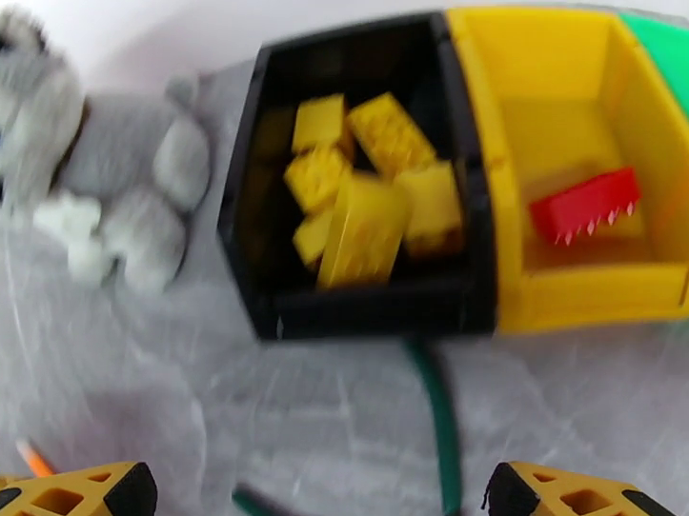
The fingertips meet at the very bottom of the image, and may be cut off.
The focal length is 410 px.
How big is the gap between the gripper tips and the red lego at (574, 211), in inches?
6.7 in
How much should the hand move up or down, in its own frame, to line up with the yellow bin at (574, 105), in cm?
10.4 cm up
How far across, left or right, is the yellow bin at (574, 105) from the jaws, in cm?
17.9 cm right
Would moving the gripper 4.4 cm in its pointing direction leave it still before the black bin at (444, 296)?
yes
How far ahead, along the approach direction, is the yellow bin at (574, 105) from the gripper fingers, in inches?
7.6 in
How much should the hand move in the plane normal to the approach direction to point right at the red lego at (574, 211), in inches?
4.9 in right / 1.7 in up
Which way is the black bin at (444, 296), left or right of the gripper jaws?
right
